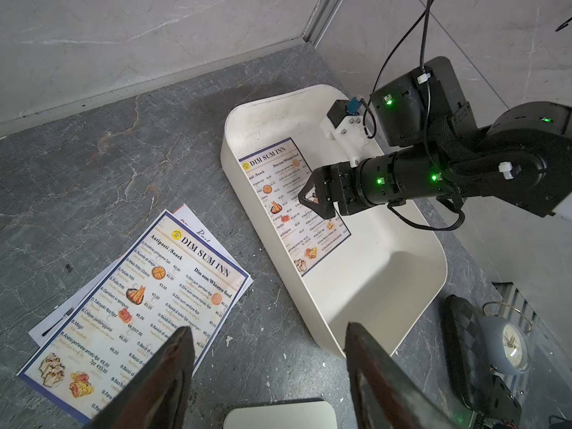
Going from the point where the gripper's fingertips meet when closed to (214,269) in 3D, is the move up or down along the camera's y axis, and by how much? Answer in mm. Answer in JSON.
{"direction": "down", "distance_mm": 22}

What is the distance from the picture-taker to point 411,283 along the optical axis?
1.348ft

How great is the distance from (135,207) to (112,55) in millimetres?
198

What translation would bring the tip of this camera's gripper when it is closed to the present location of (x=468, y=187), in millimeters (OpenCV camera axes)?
(174, -70, 137)

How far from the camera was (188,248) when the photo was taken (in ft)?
1.03

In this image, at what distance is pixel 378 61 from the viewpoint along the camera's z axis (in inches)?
21.57

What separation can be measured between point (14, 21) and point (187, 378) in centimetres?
35.5

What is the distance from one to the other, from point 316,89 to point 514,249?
546 mm

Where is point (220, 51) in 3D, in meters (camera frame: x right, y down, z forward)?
(-0.124, -0.286, 0.432)

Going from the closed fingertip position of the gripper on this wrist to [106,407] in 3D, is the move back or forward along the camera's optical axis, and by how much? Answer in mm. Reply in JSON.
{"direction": "back", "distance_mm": 44}

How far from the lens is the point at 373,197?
31.6 centimetres

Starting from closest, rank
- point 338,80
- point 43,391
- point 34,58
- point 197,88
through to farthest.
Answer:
point 43,391 < point 34,58 < point 197,88 < point 338,80

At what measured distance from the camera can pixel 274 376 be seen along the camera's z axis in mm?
317

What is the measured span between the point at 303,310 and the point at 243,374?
0.340 feet

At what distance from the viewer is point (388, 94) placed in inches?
9.77

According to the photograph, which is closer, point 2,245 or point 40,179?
point 2,245

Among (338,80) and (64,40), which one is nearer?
(64,40)

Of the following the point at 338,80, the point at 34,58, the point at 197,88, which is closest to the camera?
the point at 34,58

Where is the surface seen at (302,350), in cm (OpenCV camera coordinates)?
(2.2, 17.6, 34.3)

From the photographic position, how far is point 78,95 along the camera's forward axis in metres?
0.31

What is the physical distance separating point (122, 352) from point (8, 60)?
0.32 m

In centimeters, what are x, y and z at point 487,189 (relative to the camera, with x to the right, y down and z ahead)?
(17.4, -2.0, 22.1)

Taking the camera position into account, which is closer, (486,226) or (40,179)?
(40,179)

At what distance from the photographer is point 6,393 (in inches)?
8.29

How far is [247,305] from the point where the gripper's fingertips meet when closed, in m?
0.25

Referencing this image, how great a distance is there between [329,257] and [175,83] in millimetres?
370

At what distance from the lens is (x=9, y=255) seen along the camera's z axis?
0.23 meters
